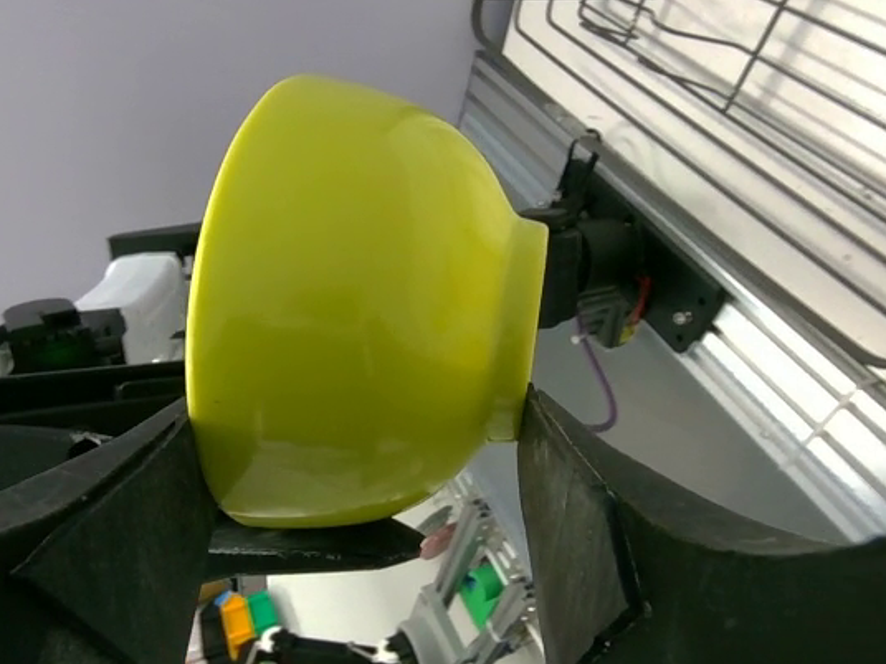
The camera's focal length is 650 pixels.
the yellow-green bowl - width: 68 millimeters
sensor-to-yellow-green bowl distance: 117 millimeters
